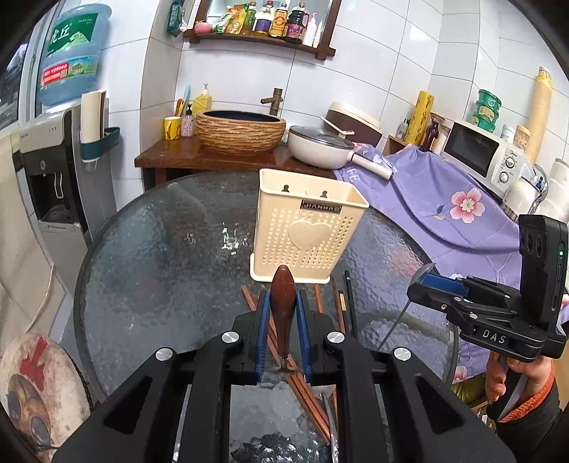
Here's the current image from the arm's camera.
### What's the cream perforated utensil holder's width?
13.3 cm

### Quick one: the dark wooden spoon or the basin sink, which is farther out from the camera?
The basin sink

### Camera-wise, the cream perforated utensil holder or the purple flowered cloth, which is closer?
The cream perforated utensil holder

### What's the depth to the white pan?
74.7 cm

